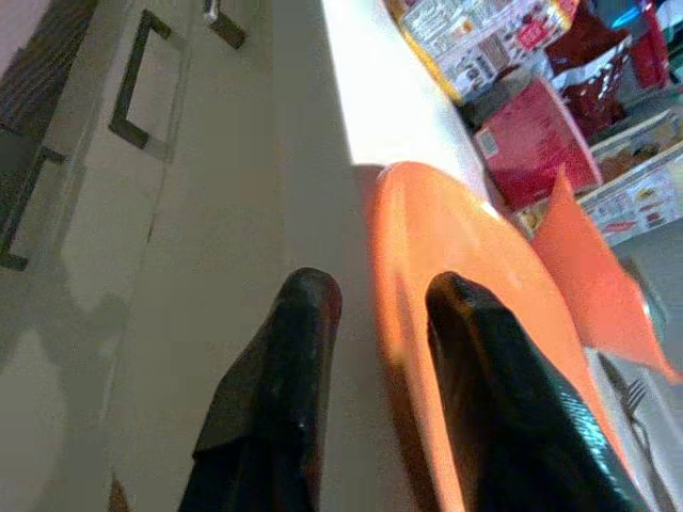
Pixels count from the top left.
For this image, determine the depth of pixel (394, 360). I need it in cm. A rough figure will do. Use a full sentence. Pixel (394, 360) lies at roughly 10 cm from the camera.
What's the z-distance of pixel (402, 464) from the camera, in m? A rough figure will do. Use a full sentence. The distance from the camera to pixel (402, 464) is 0.09 m.
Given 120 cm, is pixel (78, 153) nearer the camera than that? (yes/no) Yes
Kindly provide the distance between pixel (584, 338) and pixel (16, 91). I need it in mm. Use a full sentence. The distance separating pixel (584, 338) and pixel (16, 91) is roughly 1035 mm.
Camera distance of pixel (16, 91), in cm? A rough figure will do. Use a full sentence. Along the camera's viewing axis, pixel (16, 91) is 83 cm out.
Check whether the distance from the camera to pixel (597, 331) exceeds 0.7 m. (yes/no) No
